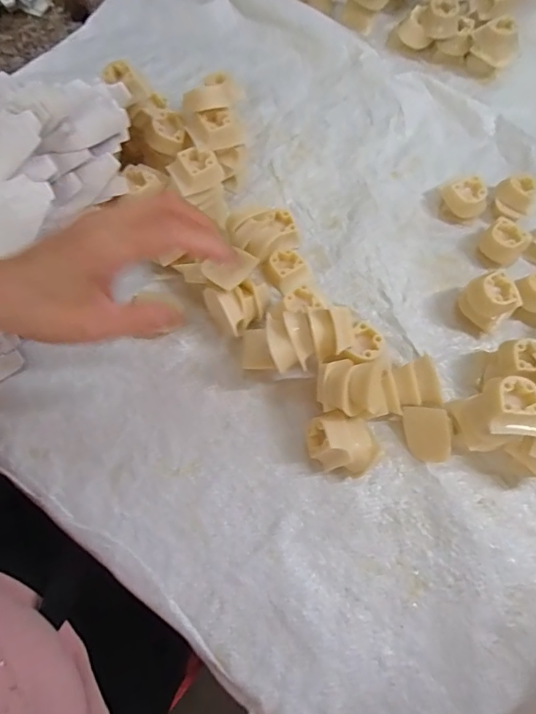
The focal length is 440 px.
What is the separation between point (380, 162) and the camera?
19.15 inches

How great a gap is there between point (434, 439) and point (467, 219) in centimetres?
24.4

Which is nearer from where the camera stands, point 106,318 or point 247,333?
point 106,318

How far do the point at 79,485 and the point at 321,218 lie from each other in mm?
343

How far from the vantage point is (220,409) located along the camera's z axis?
0.39 metres

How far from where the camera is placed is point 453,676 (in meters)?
0.32

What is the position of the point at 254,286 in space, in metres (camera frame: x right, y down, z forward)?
(-0.012, -0.062, 0.383)

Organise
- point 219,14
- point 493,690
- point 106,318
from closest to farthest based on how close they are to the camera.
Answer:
point 106,318 → point 493,690 → point 219,14

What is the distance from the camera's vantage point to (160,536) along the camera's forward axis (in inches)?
13.71

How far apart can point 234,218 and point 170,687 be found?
0.49m

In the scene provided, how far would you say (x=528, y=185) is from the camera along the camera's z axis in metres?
0.44

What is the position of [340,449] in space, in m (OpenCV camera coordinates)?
(0.055, 0.071, 0.334)

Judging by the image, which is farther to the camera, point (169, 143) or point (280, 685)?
point (169, 143)

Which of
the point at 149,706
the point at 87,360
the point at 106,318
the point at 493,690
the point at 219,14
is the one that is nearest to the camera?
the point at 106,318

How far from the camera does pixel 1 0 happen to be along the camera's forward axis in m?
0.56

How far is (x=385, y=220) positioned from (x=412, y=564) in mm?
326

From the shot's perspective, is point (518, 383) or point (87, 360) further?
point (87, 360)

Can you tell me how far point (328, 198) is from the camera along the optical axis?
47.1 centimetres

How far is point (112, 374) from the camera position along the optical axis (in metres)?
0.39

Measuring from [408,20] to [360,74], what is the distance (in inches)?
3.75

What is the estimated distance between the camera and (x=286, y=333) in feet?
1.14

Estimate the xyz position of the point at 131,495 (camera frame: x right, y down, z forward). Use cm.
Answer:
(-11.1, 11.3, 35.7)

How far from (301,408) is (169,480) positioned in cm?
12.7
